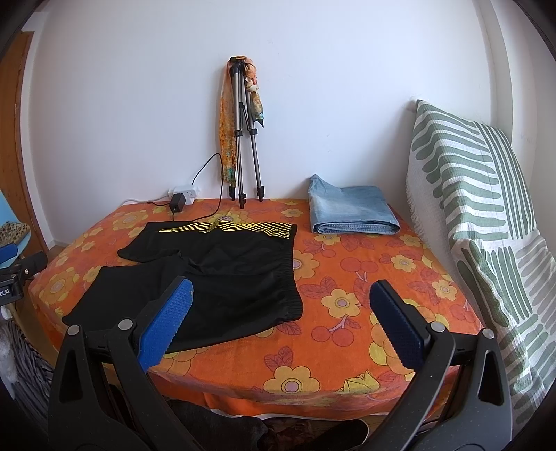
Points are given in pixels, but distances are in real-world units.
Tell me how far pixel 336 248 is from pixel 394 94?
58.6 centimetres

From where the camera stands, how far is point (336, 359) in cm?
24.6

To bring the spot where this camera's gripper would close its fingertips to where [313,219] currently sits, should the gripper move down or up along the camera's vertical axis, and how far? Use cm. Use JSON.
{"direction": "up", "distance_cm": 3.7}

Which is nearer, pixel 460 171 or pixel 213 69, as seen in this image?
pixel 460 171

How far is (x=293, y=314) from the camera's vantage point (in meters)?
0.297

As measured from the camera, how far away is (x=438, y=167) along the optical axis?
50.4 centimetres

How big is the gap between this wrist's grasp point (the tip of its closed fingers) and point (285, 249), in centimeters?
35.7

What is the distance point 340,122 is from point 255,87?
0.991 feet

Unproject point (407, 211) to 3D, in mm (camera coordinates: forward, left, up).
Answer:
(775, -527, 31)

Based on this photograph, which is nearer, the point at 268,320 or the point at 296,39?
the point at 268,320

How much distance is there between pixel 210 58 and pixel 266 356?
0.853 meters

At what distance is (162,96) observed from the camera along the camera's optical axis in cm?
63.4

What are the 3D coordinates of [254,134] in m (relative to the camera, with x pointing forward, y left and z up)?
(0.674, 0.085, 0.281)

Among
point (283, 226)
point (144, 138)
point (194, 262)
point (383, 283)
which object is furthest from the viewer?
point (144, 138)

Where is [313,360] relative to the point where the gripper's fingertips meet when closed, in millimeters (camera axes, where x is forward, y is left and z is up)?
(119, -46, -159)

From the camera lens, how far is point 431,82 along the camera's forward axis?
0.532 metres

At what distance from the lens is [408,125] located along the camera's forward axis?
0.630 meters

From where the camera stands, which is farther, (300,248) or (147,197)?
(147,197)

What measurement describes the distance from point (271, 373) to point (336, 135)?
69.5 centimetres

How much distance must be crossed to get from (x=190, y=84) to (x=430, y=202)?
0.897m

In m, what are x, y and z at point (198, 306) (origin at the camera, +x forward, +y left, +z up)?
(0.335, 0.141, -0.153)

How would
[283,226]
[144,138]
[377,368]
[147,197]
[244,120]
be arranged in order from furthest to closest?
1. [147,197]
2. [144,138]
3. [244,120]
4. [283,226]
5. [377,368]

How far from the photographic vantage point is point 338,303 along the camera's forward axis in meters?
0.347

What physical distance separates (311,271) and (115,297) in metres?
0.417

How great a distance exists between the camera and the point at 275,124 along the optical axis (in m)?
0.676

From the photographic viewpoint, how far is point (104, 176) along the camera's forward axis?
0.790 meters

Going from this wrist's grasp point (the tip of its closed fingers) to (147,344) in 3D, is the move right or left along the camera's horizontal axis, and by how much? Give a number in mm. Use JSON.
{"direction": "left", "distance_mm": 50}
